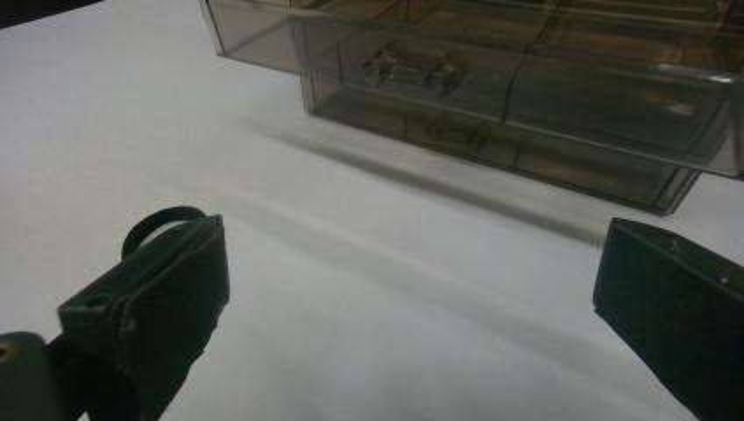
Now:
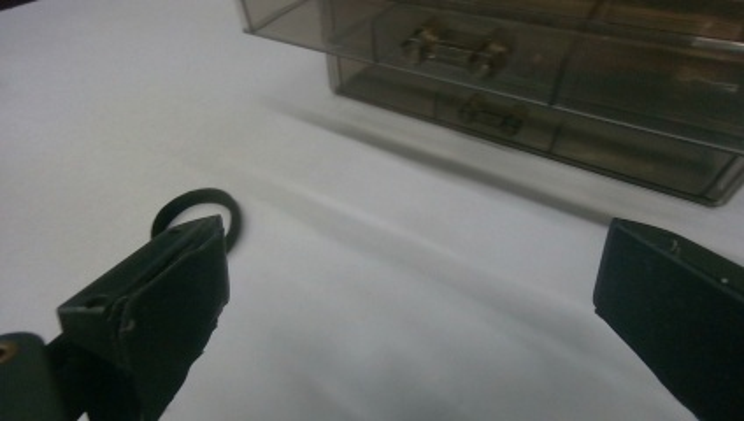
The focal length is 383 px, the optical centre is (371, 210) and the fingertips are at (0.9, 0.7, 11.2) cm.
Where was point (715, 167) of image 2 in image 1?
[662, 178]
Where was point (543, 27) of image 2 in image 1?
[490, 49]
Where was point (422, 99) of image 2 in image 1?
[392, 118]
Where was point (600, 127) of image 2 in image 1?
[558, 142]
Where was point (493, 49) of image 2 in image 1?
[447, 70]
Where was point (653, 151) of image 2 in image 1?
[607, 164]
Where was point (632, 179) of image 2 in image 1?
[590, 191]
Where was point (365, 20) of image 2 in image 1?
[334, 44]
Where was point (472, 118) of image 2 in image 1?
[439, 136]
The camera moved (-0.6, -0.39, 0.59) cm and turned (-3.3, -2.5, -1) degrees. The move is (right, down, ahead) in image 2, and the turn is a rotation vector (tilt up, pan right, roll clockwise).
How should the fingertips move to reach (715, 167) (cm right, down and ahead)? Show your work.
Match in image 1: (662, 178)
Lens distortion: small
Corrected for the turn = (662, 178) rotated by (3.3, 2.5, 1) degrees = (692, 160)
Disparity in x = 692 - 715 = -23 px
Pixels from centre = 692 - 371 = 321 px
Depth = (focal length * move right - pixels from centre * move ahead) / disparity = (383 * (-0.6) - 321 * 0.59) / (-23) = (-229.8 - 189.39) / (-23) = -419.19 / (-23) = 18.2 cm
Right of the camera: about 16.5 cm
Down from the camera: about -2.0 cm
From the fingertips = (right, down, depth) - fingertips = (16.5, -2.0, 18.2) - (0.9, 0.7, 11.2) = (15.6, -2.7, 7.0) cm
If I closed now, would that point be between the fingertips? no
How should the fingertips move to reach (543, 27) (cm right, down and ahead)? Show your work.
Match in image 1: (490, 49)
Lens distortion: small
Corrected for the turn = (490, 49) rotated by (3.3, 2.5, 1) degrees = (515, 22)
Disparity in x = 515 - 543 = -28 px
Pixels from centre = 515 - 371 = 144 px
Depth = (focal length * move right - pixels from centre * move ahead) / disparity = (383 * (-0.6) - 144 * 0.59) / (-28) = (-229.8 - 84.96) / (-28) = -314.76 / (-28) = 11.2 cm
Right of the camera = (x - centre x) * depth / focal length = (543 - 371) * 11.2 / 383 = 5.0 cm
Down from the camera = (y - centre y) * depth / focal length = (27 - 210) * 11.2 / 383 = -5.4 cm
From the fingertips = (right, down, depth) - fingertips = (5.0, -5.4, 11.2) - (0.9, 0.7, 11.2) = (4.1, -6.1, 0.0) cm
If I closed now, would that point be between the fingertips? no
